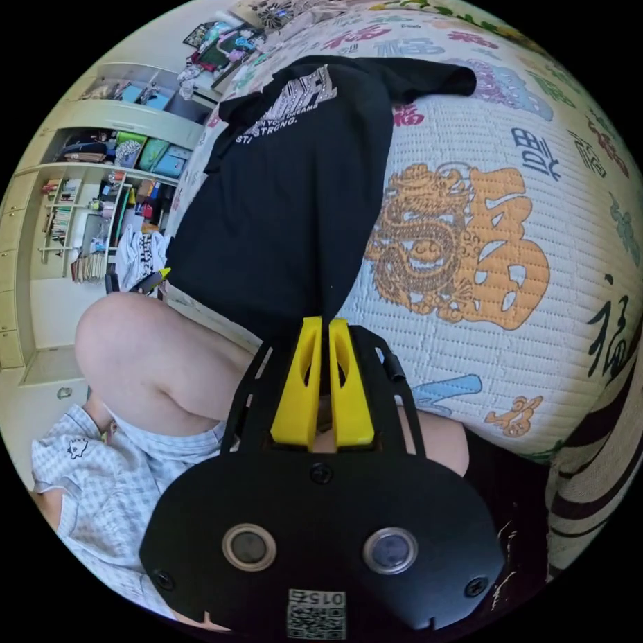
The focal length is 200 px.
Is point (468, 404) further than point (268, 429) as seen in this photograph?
Yes

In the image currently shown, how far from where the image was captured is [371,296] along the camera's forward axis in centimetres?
20.1

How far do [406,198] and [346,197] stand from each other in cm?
6.5

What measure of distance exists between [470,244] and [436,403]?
157 millimetres

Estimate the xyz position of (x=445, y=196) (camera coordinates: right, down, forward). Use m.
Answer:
(0.124, -0.126, 0.149)

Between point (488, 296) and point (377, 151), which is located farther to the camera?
point (377, 151)

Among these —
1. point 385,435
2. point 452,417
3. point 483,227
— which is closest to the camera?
point 385,435

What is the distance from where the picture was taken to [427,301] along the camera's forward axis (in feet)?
0.559

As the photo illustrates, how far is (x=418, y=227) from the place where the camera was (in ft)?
0.553

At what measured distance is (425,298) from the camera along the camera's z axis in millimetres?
171

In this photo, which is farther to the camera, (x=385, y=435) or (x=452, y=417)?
(x=452, y=417)

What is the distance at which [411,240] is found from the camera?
0.568 ft

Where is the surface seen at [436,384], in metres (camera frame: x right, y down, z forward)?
(0.113, 0.061, 0.165)

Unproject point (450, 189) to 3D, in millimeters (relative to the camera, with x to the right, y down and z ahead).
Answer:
(131, -134, 144)

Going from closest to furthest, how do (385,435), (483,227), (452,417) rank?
(385,435)
(483,227)
(452,417)

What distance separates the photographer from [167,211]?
182.8 centimetres

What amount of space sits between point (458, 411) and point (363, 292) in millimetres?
161

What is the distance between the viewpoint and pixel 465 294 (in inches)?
5.89

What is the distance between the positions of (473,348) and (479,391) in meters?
0.043

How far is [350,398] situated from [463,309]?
149 millimetres

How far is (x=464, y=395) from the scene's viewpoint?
0.493ft

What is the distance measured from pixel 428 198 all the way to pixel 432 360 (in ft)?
0.536

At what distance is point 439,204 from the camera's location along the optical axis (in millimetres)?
153
